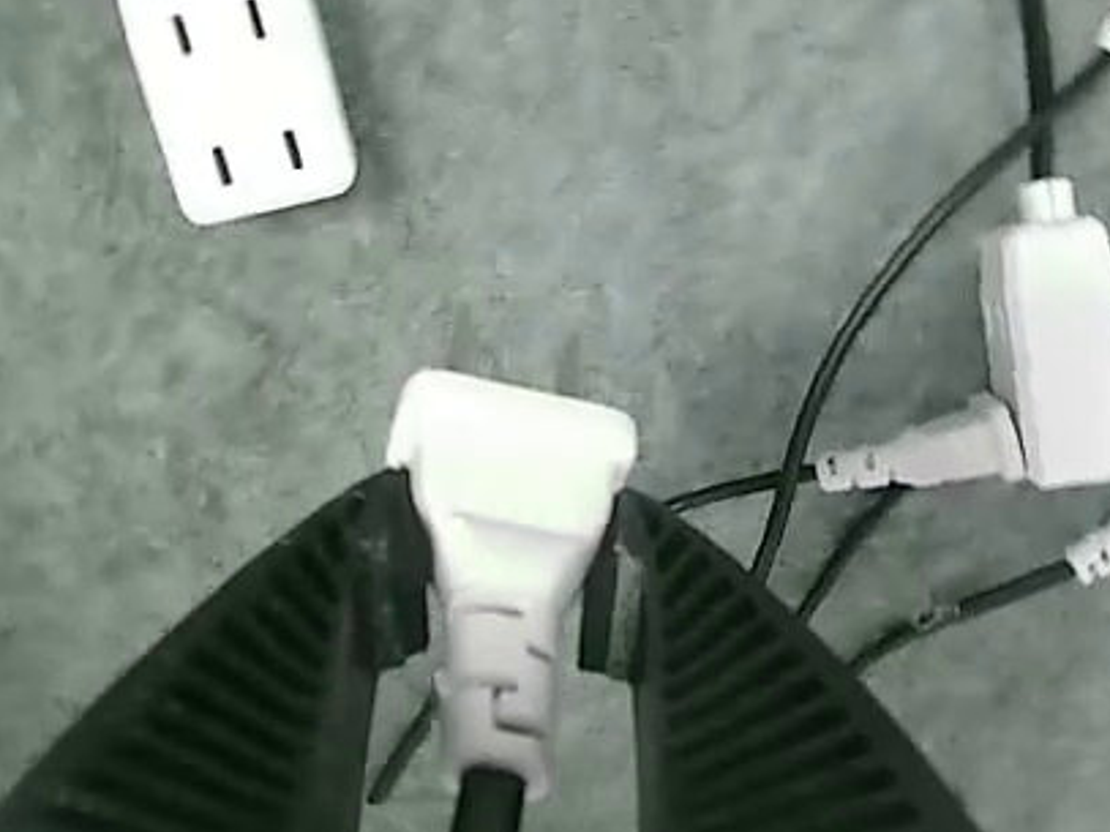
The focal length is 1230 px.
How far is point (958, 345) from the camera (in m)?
0.26
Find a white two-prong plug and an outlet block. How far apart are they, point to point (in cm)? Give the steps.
White two-prong plug: at (511, 465), depth: about 12.7 cm
Outlet block: at (230, 55), depth: about 20.0 cm
Difference across the image: about 7.7 cm
Depth difference = 20.0 - 12.7 = 7.3 cm
Straight-line distance = sqrt(difference across the image^2 + depth difference^2) = sqrt(7.7^2 + 7.3^2) = 10.6 cm
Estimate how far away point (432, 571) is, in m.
0.13
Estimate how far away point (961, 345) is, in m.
0.26
